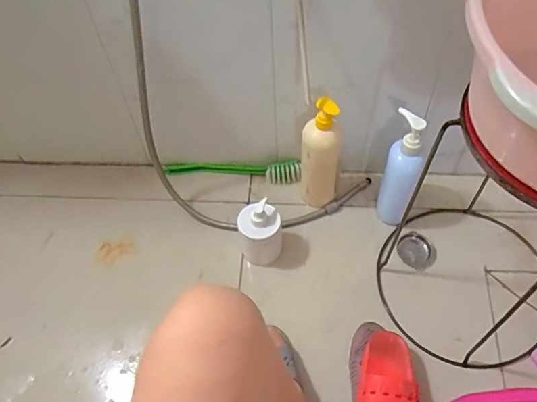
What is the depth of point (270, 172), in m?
1.07
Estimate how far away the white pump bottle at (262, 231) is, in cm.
94.5
